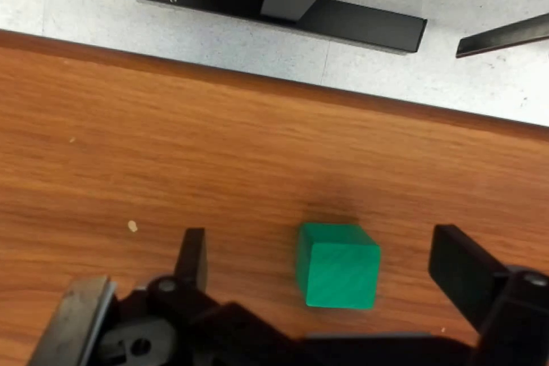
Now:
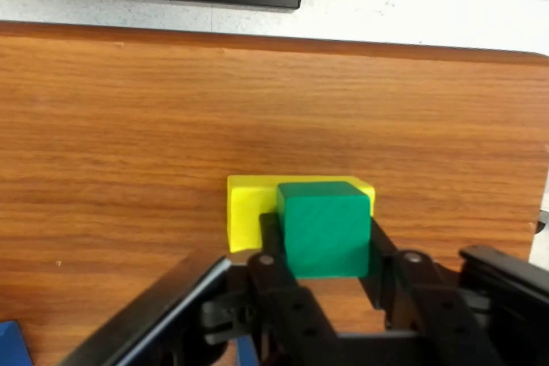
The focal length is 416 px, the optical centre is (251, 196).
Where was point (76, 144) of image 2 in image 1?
[470, 226]
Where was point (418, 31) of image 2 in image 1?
[523, 87]
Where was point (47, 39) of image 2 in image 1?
[479, 135]
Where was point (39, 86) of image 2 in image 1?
[457, 173]
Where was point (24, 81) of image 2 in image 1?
[446, 167]
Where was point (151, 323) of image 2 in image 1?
on the gripper
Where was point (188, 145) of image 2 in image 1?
out of view
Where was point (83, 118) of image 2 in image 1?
[483, 205]
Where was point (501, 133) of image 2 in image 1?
out of view
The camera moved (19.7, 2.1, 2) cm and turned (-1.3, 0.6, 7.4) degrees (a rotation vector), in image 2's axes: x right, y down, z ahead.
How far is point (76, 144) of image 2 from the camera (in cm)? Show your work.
In image 1: (470, 226)
Lens distortion: small
Corrected for the turn = (470, 226) rotated by (1.3, -0.6, -7.4) degrees = (466, 188)
Shift in x = 466 − 76 = 390 px
Pixels from centre = 466 − 251 = 215 px
Depth = (focal length × move right − pixels from centre × move ahead) / shift = (416 × 19.7 − 215 × 2) / 390 = (8195.2 − 430) / 390 = 7765.2 / 390 = 19.9 cm
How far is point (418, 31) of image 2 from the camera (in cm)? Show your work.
In image 1: (523, 87)
Lens distortion: small
Corrected for the turn = (523, 87) rotated by (1.3, -0.6, -7.4) degrees = (502, 44)
Shift in x = 502 − 418 = 84 px
Pixels from centre = 502 − 251 = 251 px
Depth = (focal length × move right − pixels from centre × move ahead) / shift = (416 × 19.7 − 251 × 2) / 84 = (8195.2 − 502) / 84 = 7693.2 / 84 = 91.6 cm
